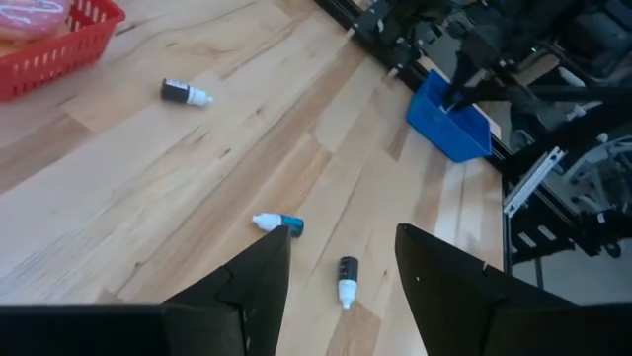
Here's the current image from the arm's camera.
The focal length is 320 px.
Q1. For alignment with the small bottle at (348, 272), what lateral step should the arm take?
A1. 0.019 m right

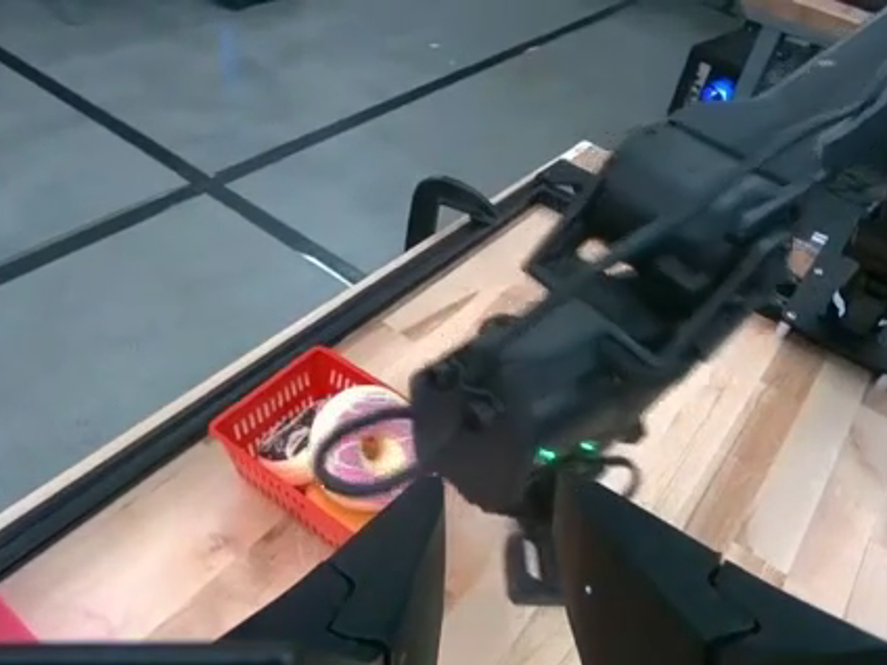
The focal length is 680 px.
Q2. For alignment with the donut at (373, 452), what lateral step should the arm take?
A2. 0.059 m left

